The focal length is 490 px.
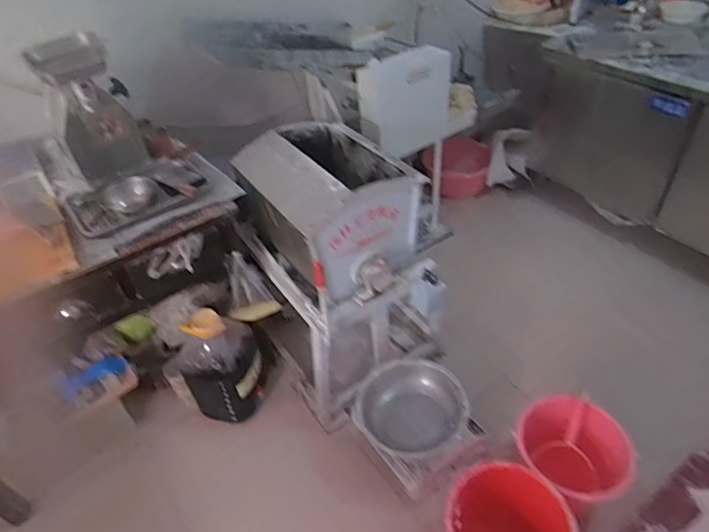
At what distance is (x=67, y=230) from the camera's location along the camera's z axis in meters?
1.355

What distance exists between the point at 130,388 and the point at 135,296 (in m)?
0.472

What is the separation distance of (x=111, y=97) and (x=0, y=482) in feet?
4.279

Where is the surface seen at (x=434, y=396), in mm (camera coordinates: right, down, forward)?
(283, 460, 1726)

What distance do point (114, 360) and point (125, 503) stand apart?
20.02 inches

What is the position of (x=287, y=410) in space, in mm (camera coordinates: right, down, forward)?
(-270, 577, 1938)

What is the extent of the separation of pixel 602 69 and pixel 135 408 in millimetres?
2731

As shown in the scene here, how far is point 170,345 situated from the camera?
1961 mm

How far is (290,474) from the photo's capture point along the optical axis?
5.696 feet

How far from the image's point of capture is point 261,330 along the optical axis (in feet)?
6.735

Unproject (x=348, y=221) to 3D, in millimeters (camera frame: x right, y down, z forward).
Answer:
(-18, -135, 1472)

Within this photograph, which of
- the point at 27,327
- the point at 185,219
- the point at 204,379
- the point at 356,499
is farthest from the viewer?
the point at 204,379

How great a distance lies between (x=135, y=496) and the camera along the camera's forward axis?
1.719 metres

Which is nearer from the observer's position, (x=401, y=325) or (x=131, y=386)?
(x=131, y=386)

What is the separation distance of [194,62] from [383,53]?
34.62 inches

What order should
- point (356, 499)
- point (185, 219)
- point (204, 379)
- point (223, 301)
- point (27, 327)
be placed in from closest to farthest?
point (27, 327) < point (185, 219) < point (356, 499) < point (204, 379) < point (223, 301)

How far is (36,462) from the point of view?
5.350 feet

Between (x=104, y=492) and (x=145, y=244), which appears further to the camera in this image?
(x=104, y=492)

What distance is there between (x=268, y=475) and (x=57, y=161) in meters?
1.345

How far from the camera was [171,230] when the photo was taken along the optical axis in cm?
145.2

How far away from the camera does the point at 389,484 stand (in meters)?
1.733

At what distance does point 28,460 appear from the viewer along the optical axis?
5.305 feet
